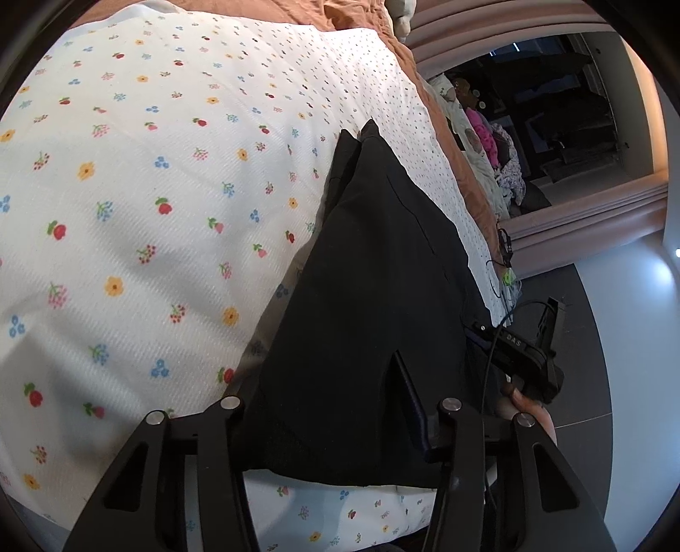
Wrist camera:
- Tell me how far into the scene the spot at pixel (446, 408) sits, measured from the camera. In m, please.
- The spot at pixel (446, 408) lies at roughly 0.073 metres from the camera.
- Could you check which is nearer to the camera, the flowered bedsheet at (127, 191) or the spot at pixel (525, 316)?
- In this photo, of the flowered bedsheet at (127, 191) and the spot at pixel (525, 316), the one closer to the camera is the flowered bedsheet at (127, 191).
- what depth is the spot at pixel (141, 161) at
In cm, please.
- Looking through the camera, the spot at pixel (141, 161) is about 7.2 centimetres away.
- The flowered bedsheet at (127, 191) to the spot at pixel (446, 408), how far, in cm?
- A string stretched from the flowered bedsheet at (127, 191) to the spot at pixel (446, 408) would measure 13.3 centimetres.
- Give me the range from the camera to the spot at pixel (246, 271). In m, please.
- Relative to the camera, the spot at pixel (246, 271) sits at a depth of 0.105 metres.
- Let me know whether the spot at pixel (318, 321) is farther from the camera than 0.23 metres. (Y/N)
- N
